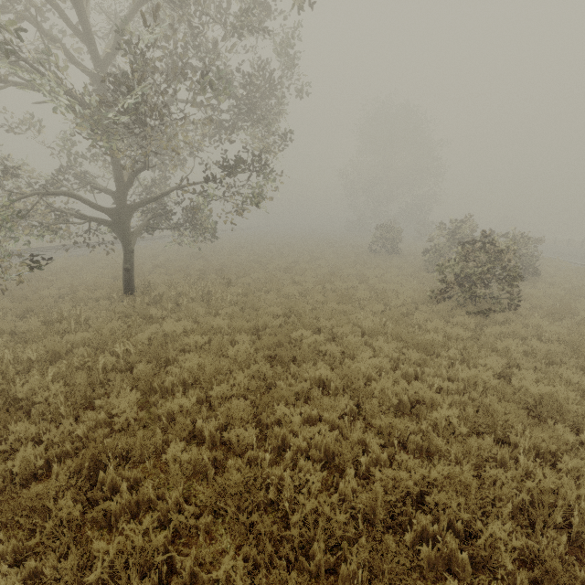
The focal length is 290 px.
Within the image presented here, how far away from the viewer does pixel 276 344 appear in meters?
7.87

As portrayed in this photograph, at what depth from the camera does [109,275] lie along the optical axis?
52.6 feet

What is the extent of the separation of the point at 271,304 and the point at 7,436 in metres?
7.70

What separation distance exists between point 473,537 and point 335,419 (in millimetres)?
2280

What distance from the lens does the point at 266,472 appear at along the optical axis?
4.11 metres

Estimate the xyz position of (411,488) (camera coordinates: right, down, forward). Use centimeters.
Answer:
(148, 244, 363)

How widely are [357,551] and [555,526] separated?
2547mm

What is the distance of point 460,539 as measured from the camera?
349 centimetres

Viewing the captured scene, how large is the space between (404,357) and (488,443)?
9.23 feet

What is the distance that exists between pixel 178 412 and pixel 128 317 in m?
5.98

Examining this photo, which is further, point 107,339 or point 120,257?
point 120,257

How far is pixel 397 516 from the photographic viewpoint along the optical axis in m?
3.82

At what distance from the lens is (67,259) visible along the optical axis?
1961cm

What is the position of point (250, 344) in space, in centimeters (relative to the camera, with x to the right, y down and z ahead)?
(-112, 140, 790)

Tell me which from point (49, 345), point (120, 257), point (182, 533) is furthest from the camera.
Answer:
point (120, 257)

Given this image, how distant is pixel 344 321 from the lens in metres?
9.36

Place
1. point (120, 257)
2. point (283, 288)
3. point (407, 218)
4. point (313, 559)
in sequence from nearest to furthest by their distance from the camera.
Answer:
point (313, 559) → point (283, 288) → point (120, 257) → point (407, 218)

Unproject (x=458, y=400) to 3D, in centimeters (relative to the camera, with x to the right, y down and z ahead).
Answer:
(328, 214, 578)

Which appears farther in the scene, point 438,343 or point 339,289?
point 339,289

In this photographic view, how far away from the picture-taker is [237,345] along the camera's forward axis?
7195mm

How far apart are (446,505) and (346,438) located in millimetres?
1656

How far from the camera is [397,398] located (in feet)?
19.0

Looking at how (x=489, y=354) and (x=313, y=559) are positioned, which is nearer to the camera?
(x=313, y=559)
